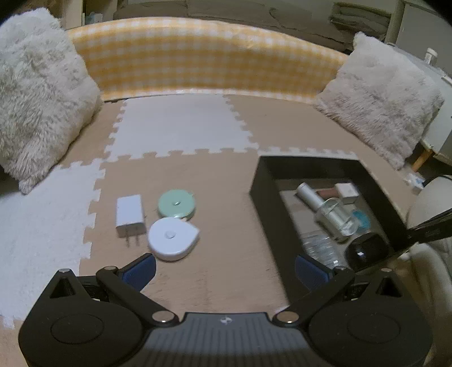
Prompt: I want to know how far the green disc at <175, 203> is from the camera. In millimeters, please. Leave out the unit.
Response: 265

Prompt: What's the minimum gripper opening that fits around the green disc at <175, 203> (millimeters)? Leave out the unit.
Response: 49

